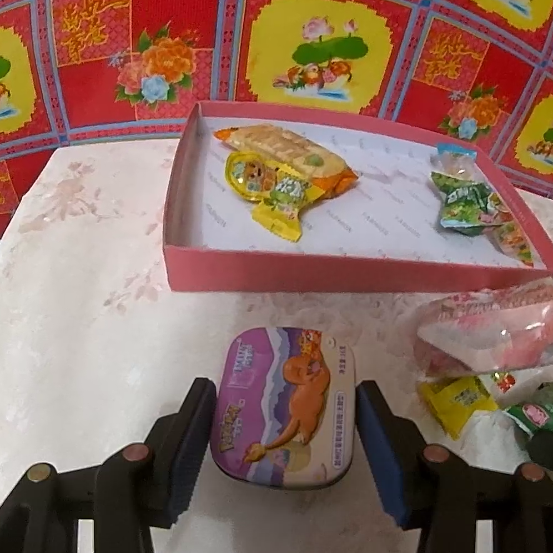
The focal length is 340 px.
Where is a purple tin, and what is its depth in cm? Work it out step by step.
Location: (286, 409)
Opposite edges: (216, 400), (353, 414)
Apparent span = sqrt((353 - 216)**2 + (414 - 400)**2) = 138 px
True span ~ 4.6 cm
Distance = focal length * true span / apparent span = 340 * 4.6 / 138 = 11.3 cm
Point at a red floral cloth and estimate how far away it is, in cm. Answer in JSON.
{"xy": [186, 31], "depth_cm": 18.8}
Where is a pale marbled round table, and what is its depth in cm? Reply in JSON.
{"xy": [75, 309], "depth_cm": 15.2}
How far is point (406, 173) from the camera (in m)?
0.275
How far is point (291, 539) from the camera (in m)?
0.109
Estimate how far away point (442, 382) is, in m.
0.145
